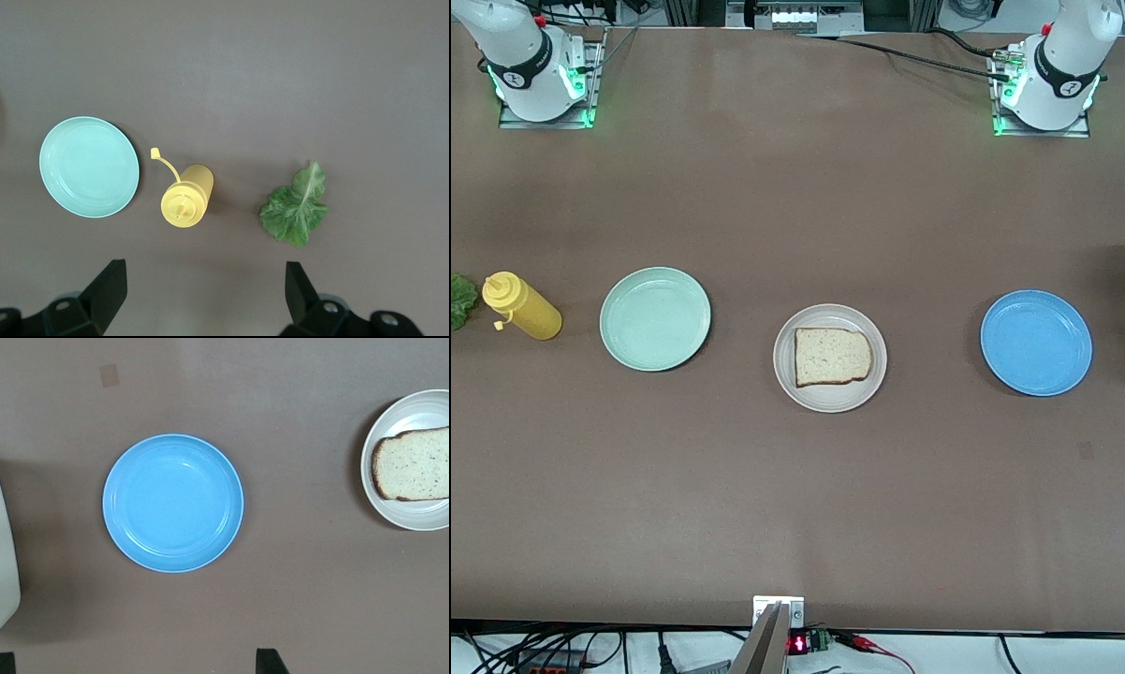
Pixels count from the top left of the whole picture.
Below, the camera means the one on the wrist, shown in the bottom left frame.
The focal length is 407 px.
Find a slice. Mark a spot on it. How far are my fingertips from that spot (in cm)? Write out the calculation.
Where the fingertips would meet: at (139, 659), depth ≈ 16.4 cm
Slice: at (422, 463), depth ≈ 57.1 cm
Forward = object depth − fingertip depth = 57.1 − 16.4 = 40.7 cm
Right of the fingertips ≈ 37.6 cm
Down from the fingertips ≈ -12.3 cm
Straight-line distance = √(forward² + right² + down²) = √(40.7² + 37.6² + (-12.3)²) = 56.8 cm
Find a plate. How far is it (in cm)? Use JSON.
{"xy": [428, 515], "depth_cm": 58.8}
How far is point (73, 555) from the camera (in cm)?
61.0
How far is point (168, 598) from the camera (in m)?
0.62
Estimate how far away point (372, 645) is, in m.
0.63
